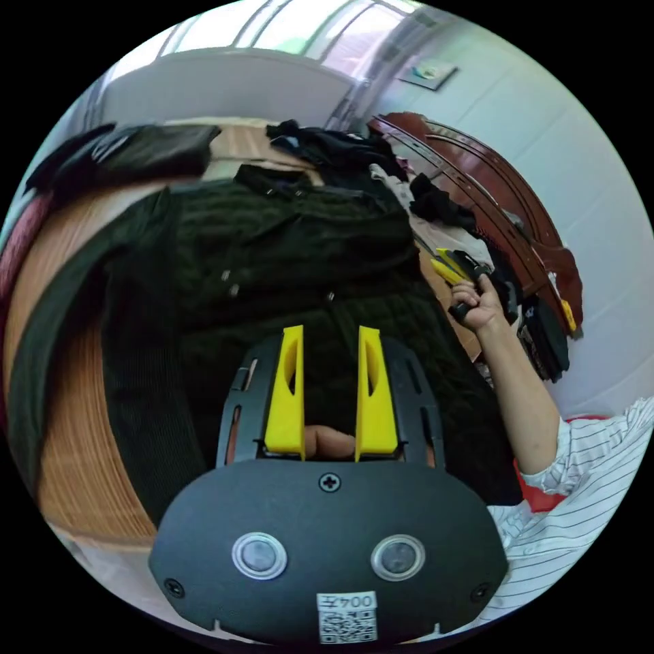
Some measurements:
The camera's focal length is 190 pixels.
The range from the camera to pixel (414, 414) is 7.1 centimeters.
Relative to the camera, pixel (239, 299) sits at a depth of 22.4 centimeters.
As the crow flies, pixel (178, 216) to pixel (284, 191) is 23.5 centimeters.
As for pixel (284, 191) and pixel (178, 216), the farther away is pixel (284, 191).
Looking through the camera, pixel (217, 247) is about 23.8 centimeters away.
The estimated depth of pixel (319, 301) from the camera is 27.3 centimeters.
Looking through the camera, pixel (182, 271) is about 19.9 centimeters away.
